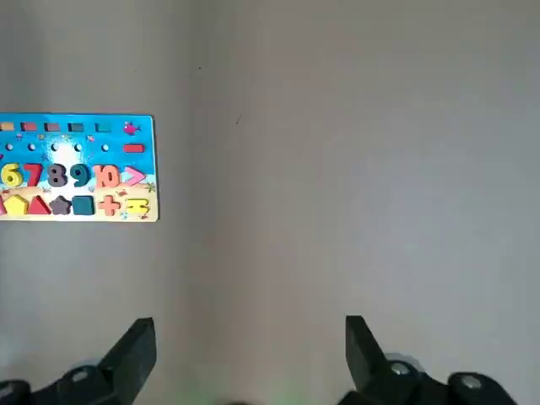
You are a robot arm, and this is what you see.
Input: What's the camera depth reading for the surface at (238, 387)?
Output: 62.8 cm.
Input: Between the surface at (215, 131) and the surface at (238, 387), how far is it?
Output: 48.5 cm.
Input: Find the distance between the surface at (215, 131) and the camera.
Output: 53.4 cm.
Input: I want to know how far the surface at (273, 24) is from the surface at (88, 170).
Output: 38.1 cm.
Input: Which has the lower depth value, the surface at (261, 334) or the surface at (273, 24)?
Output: The surface at (273, 24).
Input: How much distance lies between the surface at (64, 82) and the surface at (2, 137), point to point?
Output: 13.9 cm.
